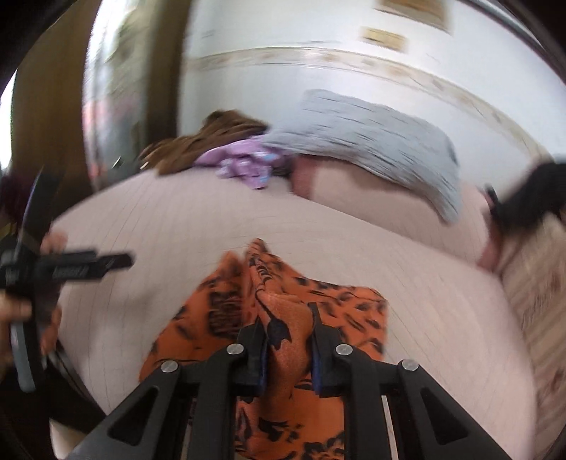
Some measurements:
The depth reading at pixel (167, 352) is 17 cm.
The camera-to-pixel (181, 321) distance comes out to 20 cm.
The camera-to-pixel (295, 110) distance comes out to 61 cm.
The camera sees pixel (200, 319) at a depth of 21 cm.
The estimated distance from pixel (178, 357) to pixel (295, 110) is 72 cm.
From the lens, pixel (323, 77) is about 69 cm away.
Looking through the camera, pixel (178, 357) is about 17 cm away.
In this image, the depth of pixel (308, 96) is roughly 67 cm.
